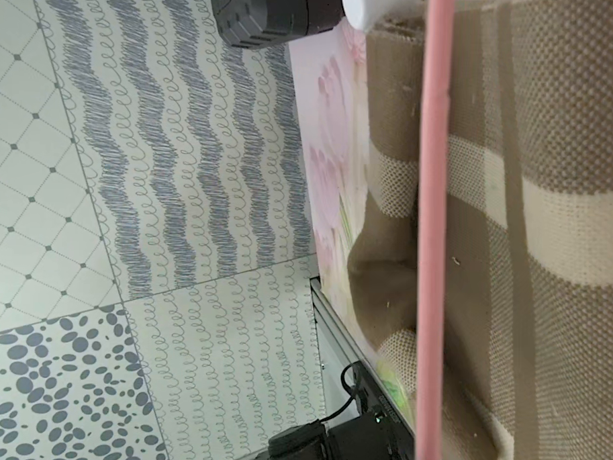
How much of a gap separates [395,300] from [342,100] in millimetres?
232

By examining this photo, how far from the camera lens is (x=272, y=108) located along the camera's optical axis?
66.8 cm

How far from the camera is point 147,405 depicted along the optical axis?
2.452 feet

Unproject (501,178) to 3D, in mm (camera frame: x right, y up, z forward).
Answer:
(81, 20, 175)

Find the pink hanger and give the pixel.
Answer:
(434, 191)

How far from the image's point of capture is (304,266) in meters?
0.75

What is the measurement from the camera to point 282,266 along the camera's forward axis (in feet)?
2.43

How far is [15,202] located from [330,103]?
0.39 meters

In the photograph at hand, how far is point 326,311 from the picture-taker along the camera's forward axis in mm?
694

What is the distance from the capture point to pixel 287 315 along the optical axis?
76.9cm

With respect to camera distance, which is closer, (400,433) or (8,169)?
(400,433)

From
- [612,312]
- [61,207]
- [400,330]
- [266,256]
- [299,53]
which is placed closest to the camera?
[612,312]

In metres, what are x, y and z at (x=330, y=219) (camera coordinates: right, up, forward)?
(0.035, 0.012, 0.571)

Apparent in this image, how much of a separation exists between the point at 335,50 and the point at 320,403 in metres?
0.61

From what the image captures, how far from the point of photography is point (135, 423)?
75.0cm

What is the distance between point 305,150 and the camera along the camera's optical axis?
63.1 cm

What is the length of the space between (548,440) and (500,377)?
3.6cm

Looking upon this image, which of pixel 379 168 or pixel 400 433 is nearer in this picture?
pixel 379 168
